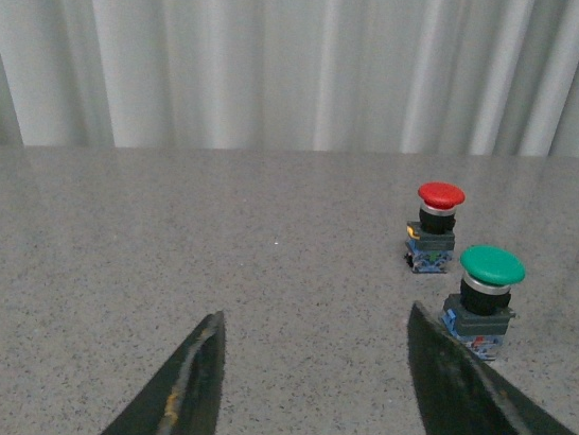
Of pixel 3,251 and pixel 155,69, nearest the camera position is pixel 3,251.
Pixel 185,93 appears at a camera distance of 26.0 in.
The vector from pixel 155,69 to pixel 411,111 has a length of 15.6 in.
